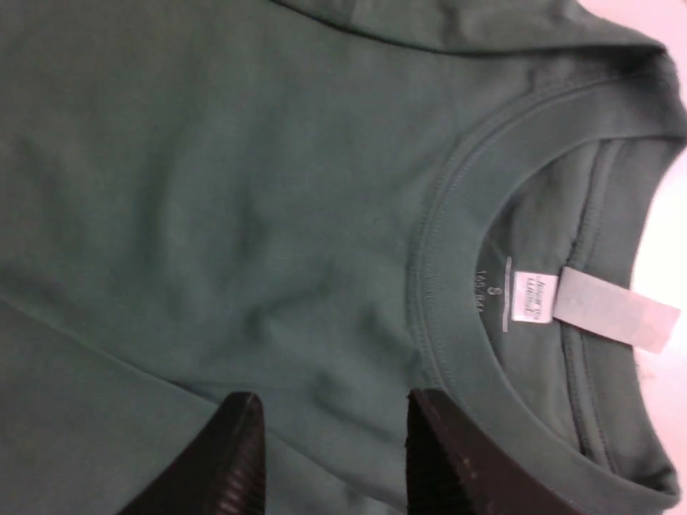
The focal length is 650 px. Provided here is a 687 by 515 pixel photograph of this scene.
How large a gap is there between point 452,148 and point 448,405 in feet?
0.59

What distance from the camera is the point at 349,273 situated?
26.3cm

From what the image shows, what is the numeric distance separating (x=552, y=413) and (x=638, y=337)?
0.05m

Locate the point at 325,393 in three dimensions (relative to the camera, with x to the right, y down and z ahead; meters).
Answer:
(-0.007, 0.054, 0.259)

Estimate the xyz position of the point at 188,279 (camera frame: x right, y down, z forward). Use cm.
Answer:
(-6.1, 0.9, 25.5)

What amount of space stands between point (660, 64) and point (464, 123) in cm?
8.4

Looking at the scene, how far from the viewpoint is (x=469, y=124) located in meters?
0.27

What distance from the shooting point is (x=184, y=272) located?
0.26m

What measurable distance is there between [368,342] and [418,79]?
11.0cm

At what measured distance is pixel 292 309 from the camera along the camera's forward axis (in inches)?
10.21

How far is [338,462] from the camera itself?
0.844 ft

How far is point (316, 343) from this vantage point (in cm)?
25.9

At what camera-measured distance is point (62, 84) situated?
25.3cm

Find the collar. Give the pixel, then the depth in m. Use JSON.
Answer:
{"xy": [453, 236], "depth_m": 0.270}

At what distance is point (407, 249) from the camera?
267mm
